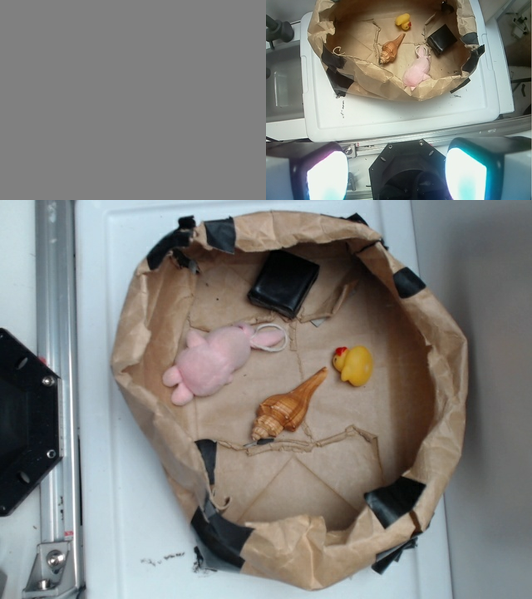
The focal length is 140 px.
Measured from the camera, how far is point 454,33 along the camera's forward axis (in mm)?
270

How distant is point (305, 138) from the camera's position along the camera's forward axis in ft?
0.987

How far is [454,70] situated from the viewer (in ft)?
0.918

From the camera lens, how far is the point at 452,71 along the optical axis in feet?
0.925

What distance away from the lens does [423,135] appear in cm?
28.2

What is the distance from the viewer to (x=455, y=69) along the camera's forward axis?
0.280m

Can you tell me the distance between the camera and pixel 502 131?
283 millimetres

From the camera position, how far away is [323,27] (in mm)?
195

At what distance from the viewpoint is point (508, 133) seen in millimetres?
283
